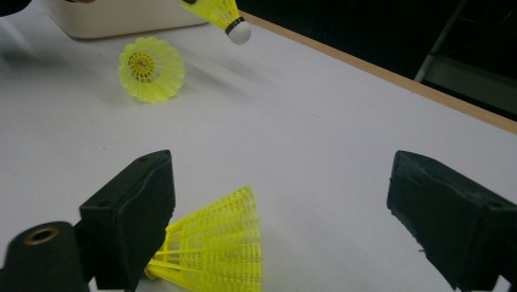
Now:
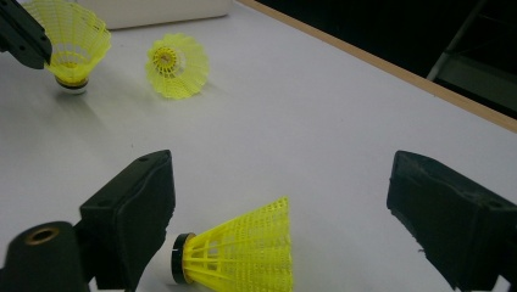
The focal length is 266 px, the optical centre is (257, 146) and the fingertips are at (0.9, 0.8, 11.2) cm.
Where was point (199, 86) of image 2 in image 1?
[175, 90]
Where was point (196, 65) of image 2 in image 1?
[172, 68]
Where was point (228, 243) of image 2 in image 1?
[190, 235]
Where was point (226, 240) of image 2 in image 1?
[187, 231]
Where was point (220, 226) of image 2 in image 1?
[182, 219]
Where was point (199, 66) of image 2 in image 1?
[174, 69]
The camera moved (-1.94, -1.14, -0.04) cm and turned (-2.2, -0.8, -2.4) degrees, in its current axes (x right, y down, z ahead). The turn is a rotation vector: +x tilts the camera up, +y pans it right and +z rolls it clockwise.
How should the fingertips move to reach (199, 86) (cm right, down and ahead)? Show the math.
Match in image 1: (175, 90)
Lens distortion: small
With the camera's turn undone = (175, 90) rotated by (2.2, 0.8, 2.4) degrees = (181, 76)
Shift in x = 181 - 199 = -18 px
Pixels from centre = 181 - 257 = -76 px
Depth = (focal length * move right - pixels from centre * move ahead) / shift = (266 * (-1.94) - (-76) * (-0.04)) / (-18) = (-516.04 - 3.04) / (-18) = -519.08 / (-18) = 28.8 cm
Right of the camera = (x - centre x) * depth / focal length = (199 - 257) * 28.8 / 266 = -6.3 cm
Down from the camera = (y - centre y) * depth / focal length = (86 - 146) * 28.8 / 266 = -6.5 cm
Offset = (right, down, depth) - fingertips = (-6.3, -6.5, 28.8) - (0.9, 0.8, 11.2) = (-7.2, -7.3, 17.6) cm
Would closing now pinch that exact spot? no
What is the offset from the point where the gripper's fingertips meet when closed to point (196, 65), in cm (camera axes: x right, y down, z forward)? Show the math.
Match in image 1: (172, 68)
Lens distortion: small, but the parallax is too slight for a reliable depth
Depth by eye: about 28.1 cm
Right of the camera = (x - centre x) * depth / focal length = (196 - 257) * 28.1 / 266 = -6.4 cm
Down from the camera = (y - centre y) * depth / focal length = (65 - 146) * 28.1 / 266 = -8.6 cm
Offset = (right, down, depth) - fingertips = (-6.4, -8.6, 28.1) - (0.9, 0.8, 11.2) = (-7.3, -9.4, 16.9) cm
Would closing now pinch that exact spot? no
